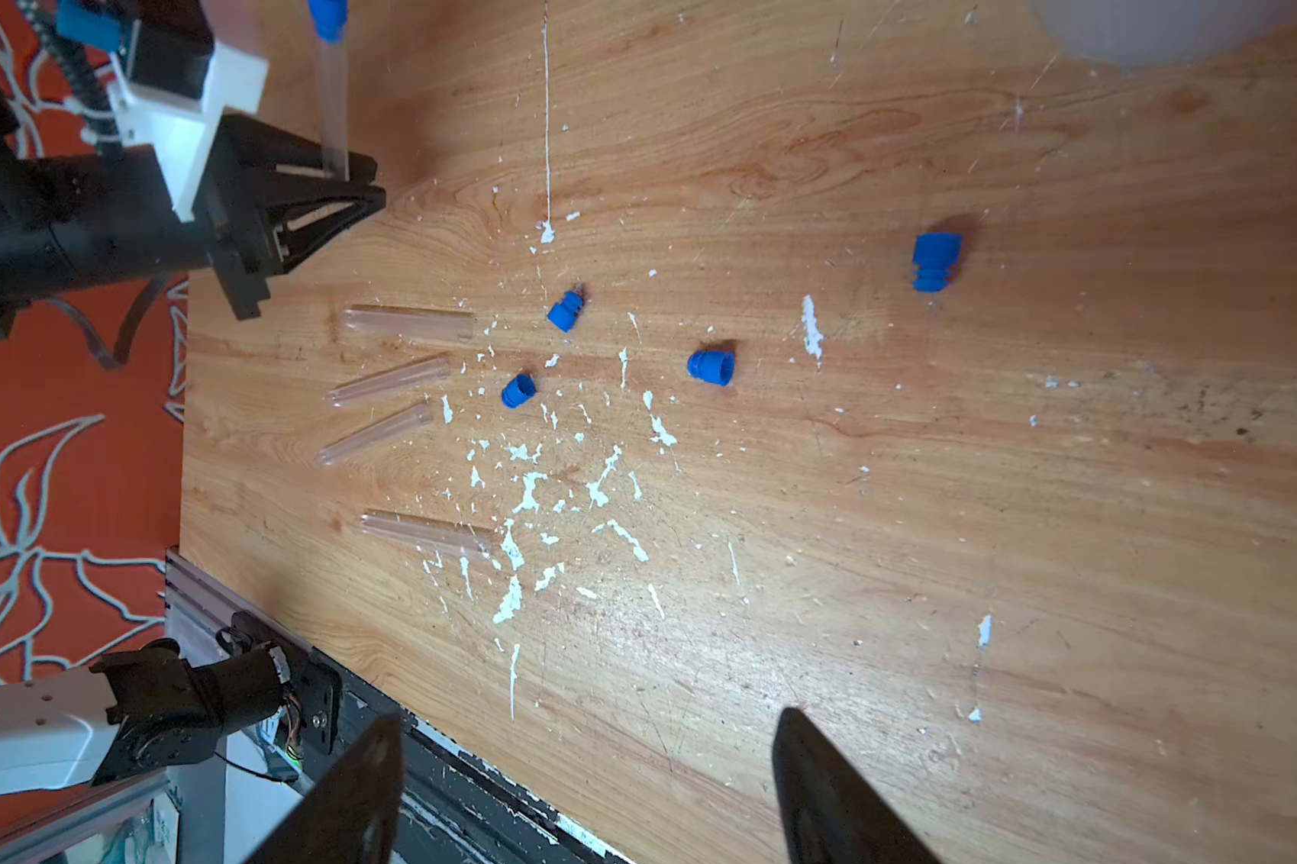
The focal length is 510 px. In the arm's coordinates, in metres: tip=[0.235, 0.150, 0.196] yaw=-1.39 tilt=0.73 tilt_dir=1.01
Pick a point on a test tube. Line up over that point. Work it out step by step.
Test tube: at (405, 421)
Going straight down, the gripper lands at: (803, 562)
Gap right in the picture ≈ -0.294 m
Gap up in the picture ≈ 0.070 m
Picture right, in the arm's axes = (cos(yaw), sin(yaw)) = (cos(-1.39), sin(-1.39)) = (0.180, -0.984)
Picture up, in the arm's axes = (-sin(yaw), cos(yaw)) = (0.984, 0.180)
Move = gap right * picture right + gap up * picture up = -0.294 * (0.180, -0.984) + 0.070 * (0.984, 0.180) = (0.016, 0.302) m
New position = tip + move = (0.235, 0.150) + (0.016, 0.302) = (0.251, 0.452) m
Distance to move = sqrt(0.016^2 + 0.302^2) = 0.302 m
Lined up already (within 0.02 m)? 0.302 >= 0.02, so no
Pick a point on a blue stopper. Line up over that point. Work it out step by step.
Blue stopper: at (940, 246)
Going straight down, the gripper lands at: (803, 562)
Gap right in the picture ≈ 0.054 m
Gap up in the picture ≈ 0.128 m
Picture right, in the arm's axes = (cos(yaw), sin(yaw)) = (cos(-1.39), sin(-1.39)) = (0.180, -0.984)
Picture up, in the arm's axes = (-sin(yaw), cos(yaw)) = (0.984, 0.180)
Move = gap right * picture right + gap up * picture up = 0.054 * (0.180, -0.984) + 0.128 * (0.984, 0.180) = (0.136, -0.030) m
New position = tip + move = (0.235, 0.150) + (0.136, -0.030) = (0.371, 0.120) m
Distance to move = sqrt(0.136^2 + (-0.030)^2) = 0.139 m
Lined up already (within 0.02 m)? 0.139 >= 0.02, so no
